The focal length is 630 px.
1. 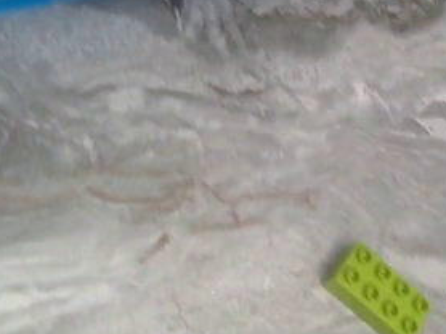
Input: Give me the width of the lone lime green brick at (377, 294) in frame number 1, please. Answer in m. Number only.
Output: 0.036
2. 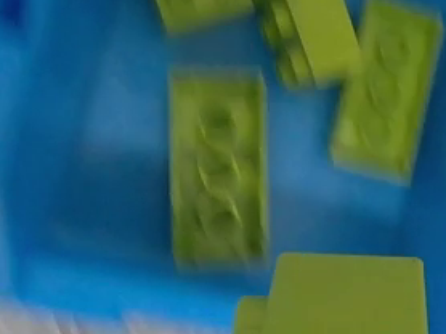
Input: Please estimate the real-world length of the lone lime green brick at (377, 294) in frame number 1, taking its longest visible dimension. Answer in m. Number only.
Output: 0.067
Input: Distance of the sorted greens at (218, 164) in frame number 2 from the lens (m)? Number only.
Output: 0.213
